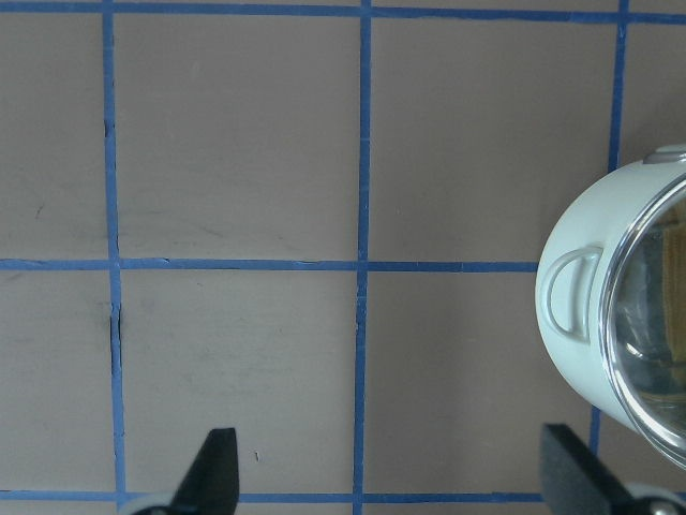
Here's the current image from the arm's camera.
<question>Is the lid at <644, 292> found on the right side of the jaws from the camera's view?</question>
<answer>yep</answer>
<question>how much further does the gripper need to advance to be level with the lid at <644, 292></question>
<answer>298 mm</answer>
